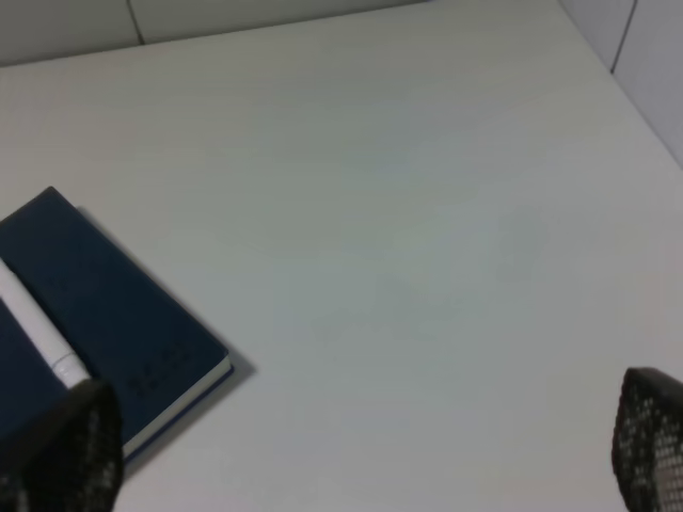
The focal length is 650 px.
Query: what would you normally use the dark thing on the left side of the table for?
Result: writing notes in
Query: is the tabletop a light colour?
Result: yes, it's light
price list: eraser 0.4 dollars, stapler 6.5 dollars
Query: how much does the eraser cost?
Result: 0.4 dollars
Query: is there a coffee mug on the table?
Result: no, there's no mug
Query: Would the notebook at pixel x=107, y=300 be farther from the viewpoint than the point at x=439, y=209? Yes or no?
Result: no
